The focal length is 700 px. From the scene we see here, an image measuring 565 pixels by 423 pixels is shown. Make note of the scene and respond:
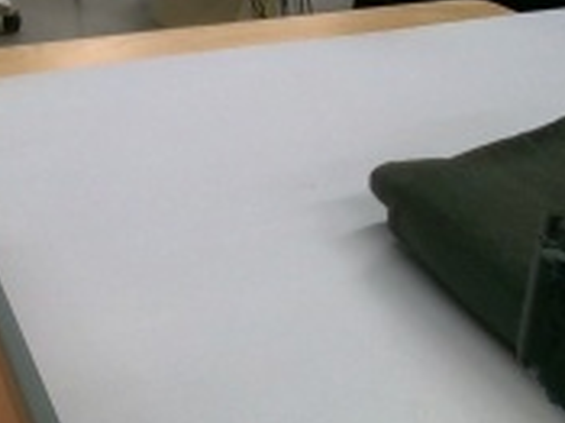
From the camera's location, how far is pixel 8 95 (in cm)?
40.0

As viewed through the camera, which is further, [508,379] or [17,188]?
[17,188]

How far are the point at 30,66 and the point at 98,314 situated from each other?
11.11 inches

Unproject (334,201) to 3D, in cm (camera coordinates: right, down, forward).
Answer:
(2.4, -0.5, 36.2)

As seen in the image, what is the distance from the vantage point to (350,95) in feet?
1.555

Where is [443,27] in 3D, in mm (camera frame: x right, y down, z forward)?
(131, -156, 626)

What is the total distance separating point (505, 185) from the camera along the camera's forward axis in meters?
0.313

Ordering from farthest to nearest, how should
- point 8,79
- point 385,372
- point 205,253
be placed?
point 8,79 → point 205,253 → point 385,372

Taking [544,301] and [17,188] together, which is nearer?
[544,301]

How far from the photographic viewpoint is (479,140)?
1.467ft

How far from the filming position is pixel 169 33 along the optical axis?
57.2 cm

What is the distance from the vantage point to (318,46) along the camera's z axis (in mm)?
542

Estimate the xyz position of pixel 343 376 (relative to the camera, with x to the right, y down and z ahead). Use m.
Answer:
(0.021, 0.059, 0.263)

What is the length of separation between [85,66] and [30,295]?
27.0 centimetres

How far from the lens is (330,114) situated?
1.459 ft

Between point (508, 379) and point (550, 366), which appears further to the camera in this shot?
point (508, 379)

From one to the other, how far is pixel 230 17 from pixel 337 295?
1.640m

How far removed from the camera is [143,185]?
0.343 metres

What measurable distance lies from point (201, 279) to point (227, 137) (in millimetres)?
129

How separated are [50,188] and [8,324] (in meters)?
0.206

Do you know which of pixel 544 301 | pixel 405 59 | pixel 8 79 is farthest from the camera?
pixel 405 59

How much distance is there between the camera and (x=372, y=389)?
0.260 metres

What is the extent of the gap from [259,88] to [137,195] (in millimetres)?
155
